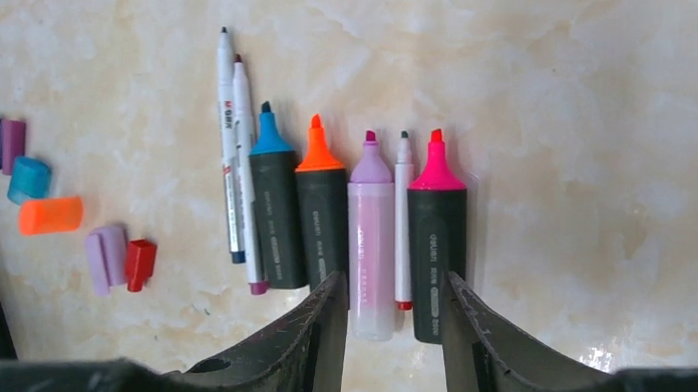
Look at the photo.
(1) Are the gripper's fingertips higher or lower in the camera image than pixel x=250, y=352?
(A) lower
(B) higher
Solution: B
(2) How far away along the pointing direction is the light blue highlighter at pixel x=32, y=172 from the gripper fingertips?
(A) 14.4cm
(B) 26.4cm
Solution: A
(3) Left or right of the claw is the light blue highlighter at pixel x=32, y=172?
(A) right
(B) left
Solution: B
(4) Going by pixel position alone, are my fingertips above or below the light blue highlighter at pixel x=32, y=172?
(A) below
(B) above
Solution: A
